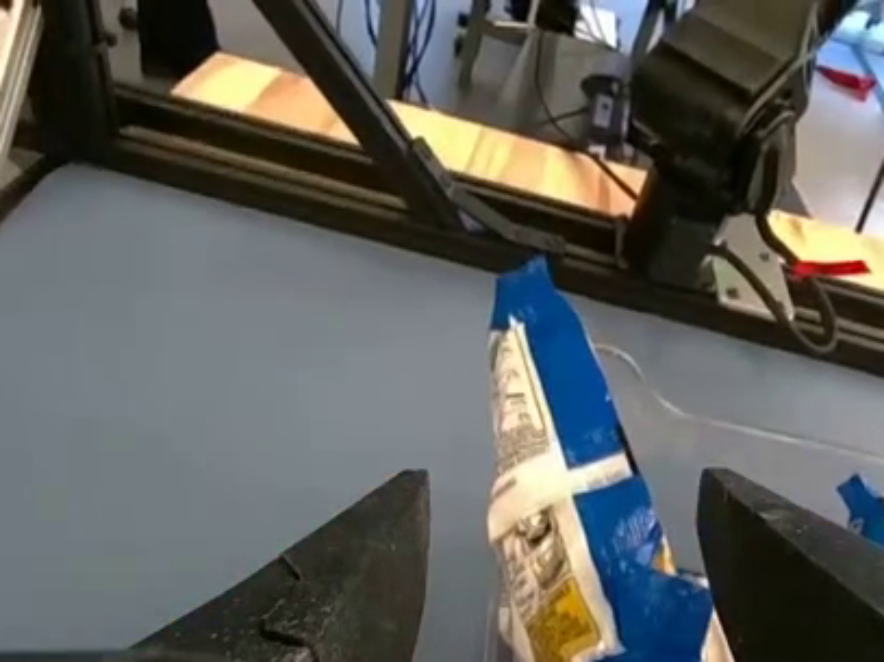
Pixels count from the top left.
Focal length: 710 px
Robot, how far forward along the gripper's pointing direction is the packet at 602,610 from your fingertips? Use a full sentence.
The approach depth from the fingertips to the packet at 602,610 is about 0.4 in.

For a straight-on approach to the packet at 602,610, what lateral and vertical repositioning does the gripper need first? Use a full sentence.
The gripper is lined up with the packet at 602,610 once it moves 0.2 in right and 1.0 in down.

